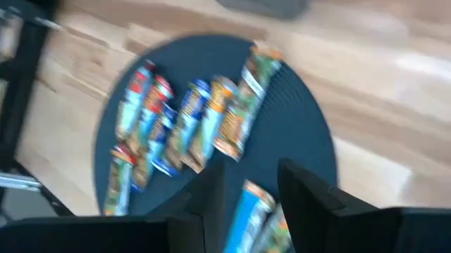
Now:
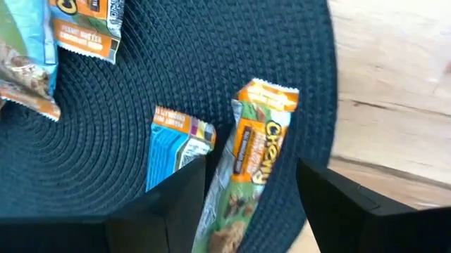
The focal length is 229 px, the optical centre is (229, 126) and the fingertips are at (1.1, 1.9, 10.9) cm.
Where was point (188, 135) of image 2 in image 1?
[259, 197]
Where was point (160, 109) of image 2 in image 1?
[249, 183]
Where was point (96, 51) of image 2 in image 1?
[229, 153]
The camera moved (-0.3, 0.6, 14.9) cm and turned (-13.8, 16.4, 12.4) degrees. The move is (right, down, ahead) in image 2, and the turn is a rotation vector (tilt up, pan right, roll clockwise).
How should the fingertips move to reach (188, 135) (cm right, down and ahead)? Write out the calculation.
Match in image 1: (259, 197)
Lens distortion: small, but there's too little parallax to triangulate reliably
Depth by eye ~ 12.1 cm
Right of the camera = (x - centre x) * depth / focal length = (188 - 229) * 12.1 / 229 = -2.2 cm
Down from the camera = (y - centre y) * depth / focal length = (135 - 126) * 12.1 / 229 = 0.5 cm
Offset = (right, down, depth) - fingertips = (-2.2, 0.5, 12.1) - (1.1, 1.9, 10.9) = (-3.3, -1.4, 1.2) cm
Between the fingers? no
